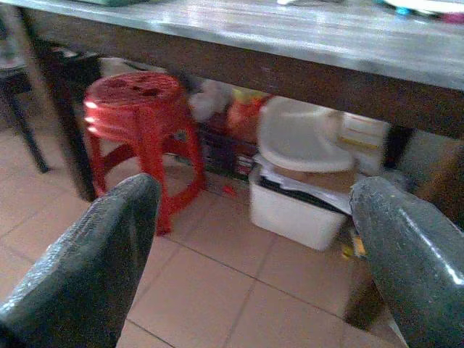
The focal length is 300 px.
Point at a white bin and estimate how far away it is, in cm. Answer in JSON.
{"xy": [312, 225], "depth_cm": 93.7}
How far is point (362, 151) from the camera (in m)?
0.968
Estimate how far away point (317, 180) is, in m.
0.887
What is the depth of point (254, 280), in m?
0.917
